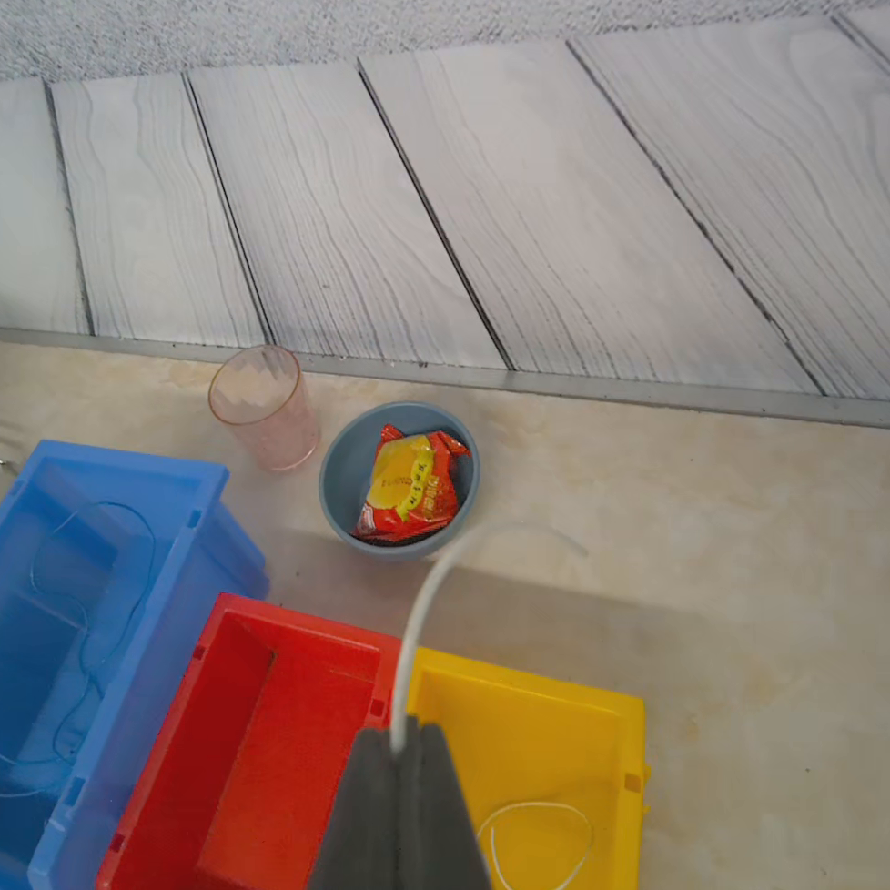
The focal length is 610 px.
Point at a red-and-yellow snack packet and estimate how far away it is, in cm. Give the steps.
Location: (413, 497)
Edges: (372, 477), (458, 501)
Size in the image = √((458 − 372)² + (501 − 477)²) = 89 px
True size ≈ 6.2 cm
Depth = focal length × true size / size in the image = 610 × 6.2 / 89 = 42.5 cm
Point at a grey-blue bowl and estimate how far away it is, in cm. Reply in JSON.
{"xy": [347, 470], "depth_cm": 45.5}
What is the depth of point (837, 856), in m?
0.303
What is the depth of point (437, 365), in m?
0.532
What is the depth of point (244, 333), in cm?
58.0
